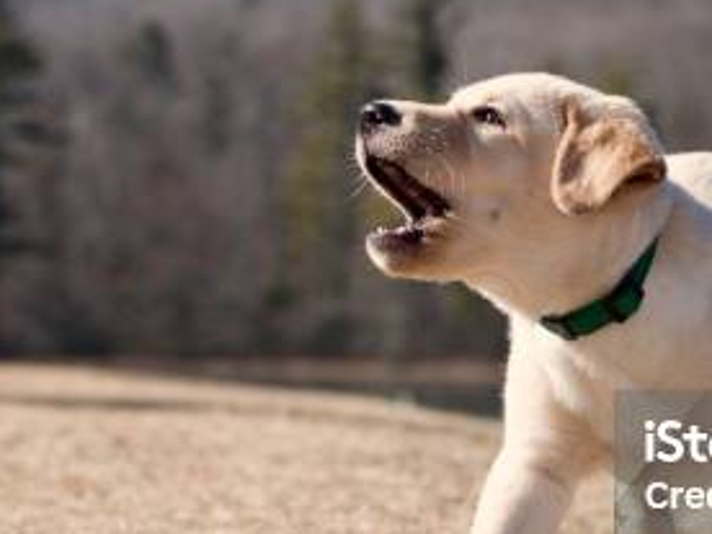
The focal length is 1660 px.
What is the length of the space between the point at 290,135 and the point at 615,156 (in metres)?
60.3

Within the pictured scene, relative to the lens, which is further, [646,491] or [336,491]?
[336,491]

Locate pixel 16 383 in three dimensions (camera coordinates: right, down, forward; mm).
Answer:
(-3667, 1260, 18332)

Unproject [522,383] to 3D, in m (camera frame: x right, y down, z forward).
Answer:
(0.43, 0.30, 4.33)

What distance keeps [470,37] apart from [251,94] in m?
11.7

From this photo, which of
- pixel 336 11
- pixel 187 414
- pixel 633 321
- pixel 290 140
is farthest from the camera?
pixel 290 140

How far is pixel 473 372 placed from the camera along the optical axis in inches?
1897

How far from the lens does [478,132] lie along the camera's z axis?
423 centimetres

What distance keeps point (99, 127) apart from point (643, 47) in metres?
25.3

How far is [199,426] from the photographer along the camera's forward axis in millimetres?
11826

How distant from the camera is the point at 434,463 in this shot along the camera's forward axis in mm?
9797

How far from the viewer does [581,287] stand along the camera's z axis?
4.10 metres

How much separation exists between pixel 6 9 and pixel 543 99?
2026 inches

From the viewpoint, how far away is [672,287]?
413cm

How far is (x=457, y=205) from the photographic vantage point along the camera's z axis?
4.16m

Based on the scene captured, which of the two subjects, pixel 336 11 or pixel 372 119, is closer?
pixel 372 119

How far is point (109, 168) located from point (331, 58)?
11.0 metres

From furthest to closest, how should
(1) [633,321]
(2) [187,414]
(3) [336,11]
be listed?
1. (3) [336,11]
2. (2) [187,414]
3. (1) [633,321]

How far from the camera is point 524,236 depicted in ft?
13.6

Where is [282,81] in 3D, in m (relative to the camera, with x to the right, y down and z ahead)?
(-3.09, -7.85, 70.87)

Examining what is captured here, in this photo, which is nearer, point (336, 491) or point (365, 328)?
point (336, 491)

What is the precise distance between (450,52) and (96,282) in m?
13.4

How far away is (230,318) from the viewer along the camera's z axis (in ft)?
172
